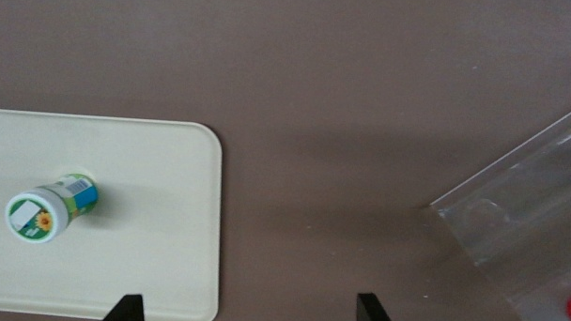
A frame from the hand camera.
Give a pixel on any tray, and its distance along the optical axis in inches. 148,257, 18 in
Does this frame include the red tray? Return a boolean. False
